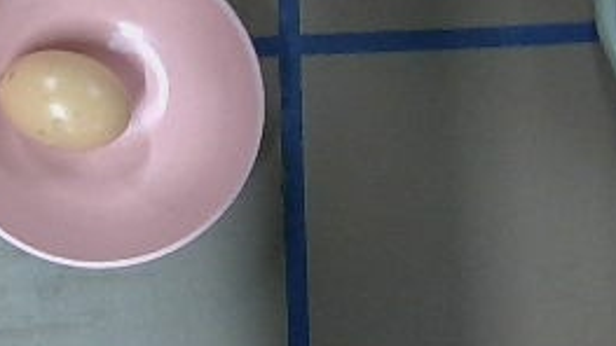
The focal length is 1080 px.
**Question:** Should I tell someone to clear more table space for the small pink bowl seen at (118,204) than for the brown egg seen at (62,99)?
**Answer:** yes

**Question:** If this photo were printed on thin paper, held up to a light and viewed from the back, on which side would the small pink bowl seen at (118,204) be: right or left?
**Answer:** right

